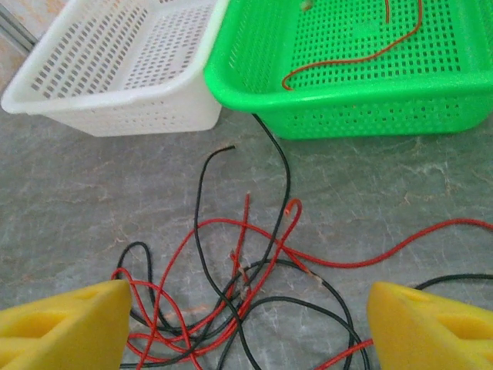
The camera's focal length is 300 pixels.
[INFO] gripper lateral delta to the green basket at (428, 86): right 106 mm
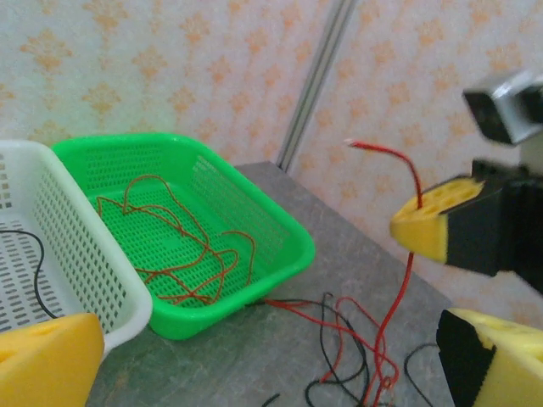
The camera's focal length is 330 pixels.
[INFO] gripper lateral delta to the white basket at (87, 275): left 205 mm
